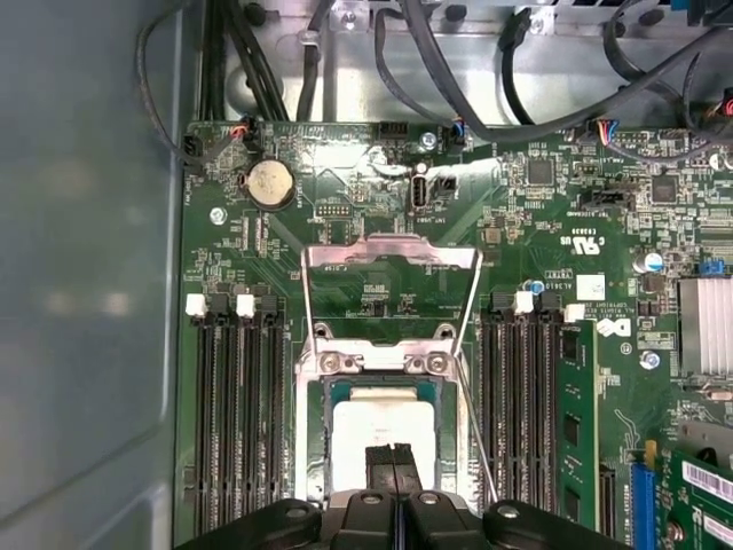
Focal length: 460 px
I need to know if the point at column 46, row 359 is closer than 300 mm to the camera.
Yep.
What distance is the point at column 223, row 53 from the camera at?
It's roughly 224 mm from the lens.
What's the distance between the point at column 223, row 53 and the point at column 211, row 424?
The distance is about 177 mm.
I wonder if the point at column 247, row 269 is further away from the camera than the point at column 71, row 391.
Yep.
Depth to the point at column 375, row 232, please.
Around 204 mm.
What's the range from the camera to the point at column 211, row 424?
I'd say 195 mm.
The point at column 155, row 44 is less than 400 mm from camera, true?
Yep.
